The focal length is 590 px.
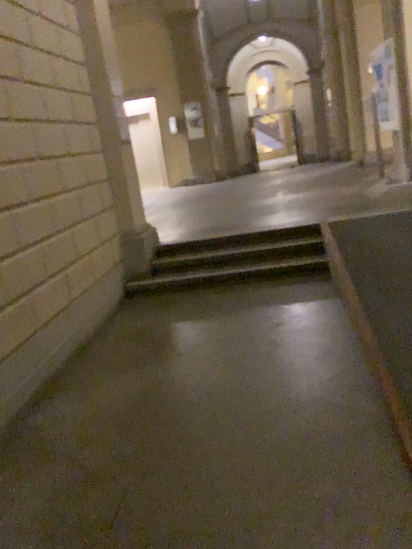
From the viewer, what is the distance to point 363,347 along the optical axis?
136 inches

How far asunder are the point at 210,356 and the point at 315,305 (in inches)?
46.5

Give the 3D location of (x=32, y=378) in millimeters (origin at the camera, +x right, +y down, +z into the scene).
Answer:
(-1094, 657, 3707)

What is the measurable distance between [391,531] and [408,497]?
0.22 meters

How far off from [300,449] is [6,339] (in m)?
1.82

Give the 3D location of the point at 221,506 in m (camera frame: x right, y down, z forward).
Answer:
(0.06, 0.91, 2.34)

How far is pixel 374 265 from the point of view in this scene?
15.6ft

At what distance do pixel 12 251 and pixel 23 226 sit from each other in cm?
26

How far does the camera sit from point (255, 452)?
2703 mm

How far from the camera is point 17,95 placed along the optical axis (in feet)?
13.2

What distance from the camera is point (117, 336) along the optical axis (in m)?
4.74

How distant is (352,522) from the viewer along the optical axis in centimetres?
214

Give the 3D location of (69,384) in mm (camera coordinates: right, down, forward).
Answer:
(-897, 721, 3862)

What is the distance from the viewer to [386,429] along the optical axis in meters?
2.72

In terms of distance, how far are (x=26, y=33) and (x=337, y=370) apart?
325 centimetres

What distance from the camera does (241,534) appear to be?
2.15 meters

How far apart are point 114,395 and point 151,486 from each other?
109 centimetres

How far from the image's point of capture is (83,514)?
2.41 meters
